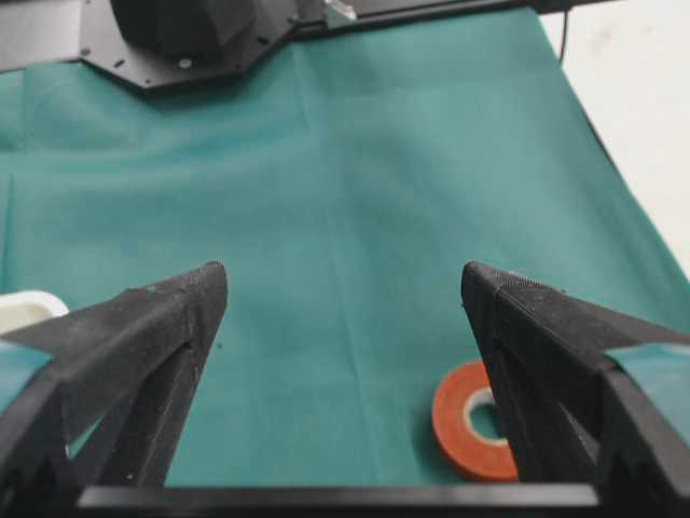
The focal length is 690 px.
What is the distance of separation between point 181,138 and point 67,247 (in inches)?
5.31

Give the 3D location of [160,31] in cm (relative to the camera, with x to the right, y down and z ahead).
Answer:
(-15.3, -19.5, 60.2)

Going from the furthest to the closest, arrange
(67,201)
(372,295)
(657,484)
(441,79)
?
(441,79)
(67,201)
(372,295)
(657,484)

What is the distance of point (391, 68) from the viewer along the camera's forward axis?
2.047ft

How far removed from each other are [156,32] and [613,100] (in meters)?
1.410

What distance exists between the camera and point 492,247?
0.503 meters

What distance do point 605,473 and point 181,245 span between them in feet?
1.482

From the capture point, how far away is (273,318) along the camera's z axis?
476 mm

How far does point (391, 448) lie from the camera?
1.373 ft

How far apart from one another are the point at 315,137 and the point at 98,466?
47.2cm

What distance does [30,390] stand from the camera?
9.2 centimetres

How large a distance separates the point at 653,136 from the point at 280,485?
1.511m

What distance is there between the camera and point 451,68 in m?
0.620

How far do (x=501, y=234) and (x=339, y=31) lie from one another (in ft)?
0.902

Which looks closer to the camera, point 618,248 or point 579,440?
point 579,440

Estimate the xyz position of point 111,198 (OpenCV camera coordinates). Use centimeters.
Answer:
(-17.8, -4.4, 54.7)

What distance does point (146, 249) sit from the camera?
51.6cm

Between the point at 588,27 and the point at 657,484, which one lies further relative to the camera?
the point at 588,27

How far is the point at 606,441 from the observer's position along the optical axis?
9.1cm

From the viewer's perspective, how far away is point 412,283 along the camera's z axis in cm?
48.8

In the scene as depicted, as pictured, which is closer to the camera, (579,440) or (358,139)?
(579,440)

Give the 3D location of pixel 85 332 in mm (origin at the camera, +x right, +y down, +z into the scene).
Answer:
(-41, 13, 112)

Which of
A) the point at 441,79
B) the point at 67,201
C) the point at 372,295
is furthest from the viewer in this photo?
the point at 441,79
